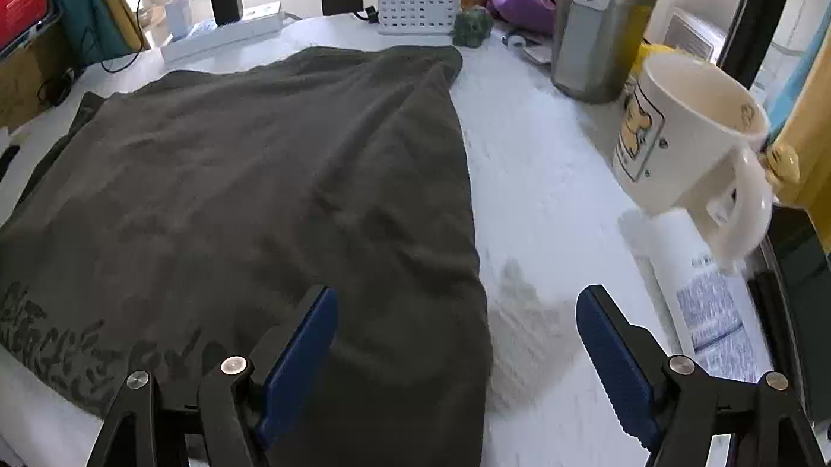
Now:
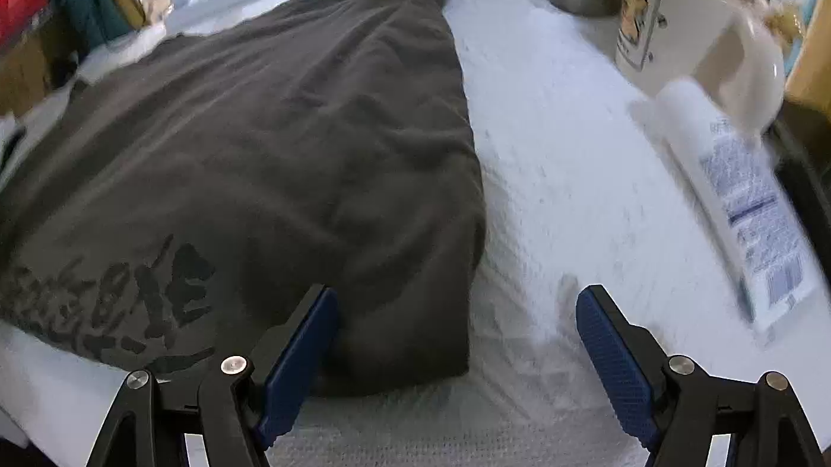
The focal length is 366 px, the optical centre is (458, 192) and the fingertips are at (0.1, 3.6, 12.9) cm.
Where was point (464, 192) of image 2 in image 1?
[472, 330]
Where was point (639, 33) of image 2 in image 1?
[639, 148]
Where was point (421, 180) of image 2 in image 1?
[433, 312]
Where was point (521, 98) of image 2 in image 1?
[521, 212]
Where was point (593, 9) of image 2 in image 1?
[595, 96]
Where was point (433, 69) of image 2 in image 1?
[444, 177]
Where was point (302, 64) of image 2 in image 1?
[315, 147]
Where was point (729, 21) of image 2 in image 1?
[726, 152]
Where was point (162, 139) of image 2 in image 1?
[172, 206]
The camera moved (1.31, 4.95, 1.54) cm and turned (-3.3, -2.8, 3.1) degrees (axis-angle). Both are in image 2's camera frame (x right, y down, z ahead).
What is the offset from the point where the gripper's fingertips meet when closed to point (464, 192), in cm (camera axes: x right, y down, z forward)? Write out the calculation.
Match in image 1: (472, 330)
Lens distortion: small
Without the rotation = (472, 330) rotated by (3.3, 2.8, -3.1) degrees = (496, 305)
Shift in y = 305 - 192 = 113 px
Pixels from centre = 305 - 192 = 113 px
Depth = (focal length * move down - pixels from centre * move ahead) / shift = (366 * 4.95 - 113 * 1.54) / 113 = (1811.7 - 174.02) / 113 = 1637.68 / 113 = 14.5 cm
Right of the camera = (x - centre x) * depth / focal length = (464 - 458) * 14.5 / 366 = 0.2 cm
Down from the camera = (y - centre y) * depth / focal length = (192 - 192) * 14.5 / 366 = 0.0 cm
Offset = (right, down, depth) - fingertips = (0.2, 0.0, 14.5) - (0.1, 3.6, 12.9) = (0.1, -3.6, 1.6) cm
If I closed now, would that point be between the fingertips? no
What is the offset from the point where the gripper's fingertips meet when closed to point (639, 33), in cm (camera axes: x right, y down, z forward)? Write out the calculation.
Match in image 1: (639, 148)
Lens distortion: too large to triangulate
Estimated depth ≈ 18.4 cm
Right of the camera ≈ 10.8 cm
Down from the camera ≈ -9.5 cm
Offset = (right, down, depth) - fingertips = (10.8, -9.5, 18.4) - (0.1, 3.6, 12.9) = (10.7, -13.1, 5.5) cm
If I closed now, would that point be between the fingertips? no
